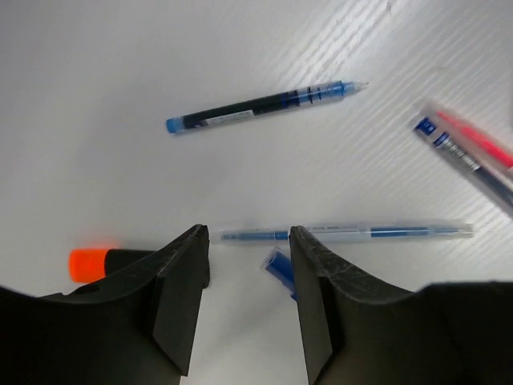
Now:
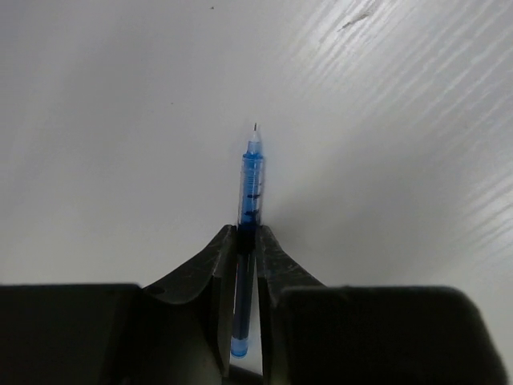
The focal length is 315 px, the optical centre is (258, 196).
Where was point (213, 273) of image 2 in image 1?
on the gripper
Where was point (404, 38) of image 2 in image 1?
out of view
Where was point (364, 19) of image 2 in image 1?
out of view
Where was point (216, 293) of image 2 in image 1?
on the gripper
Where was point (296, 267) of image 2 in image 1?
on the gripper
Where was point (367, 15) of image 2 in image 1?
out of view
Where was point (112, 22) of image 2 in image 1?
out of view
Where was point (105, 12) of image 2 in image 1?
out of view
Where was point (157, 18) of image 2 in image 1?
out of view
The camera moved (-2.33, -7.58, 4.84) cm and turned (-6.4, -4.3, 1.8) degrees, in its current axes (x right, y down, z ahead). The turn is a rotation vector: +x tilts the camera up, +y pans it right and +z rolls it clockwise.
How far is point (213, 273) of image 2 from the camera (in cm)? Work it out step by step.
Match in image 1: it moves with the camera, so can't triangulate
Depth by eye ~ 8.8 cm
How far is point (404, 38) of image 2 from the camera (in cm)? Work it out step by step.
Match in image 1: out of view, so can't triangulate
Depth by eye ~ 11.0 cm
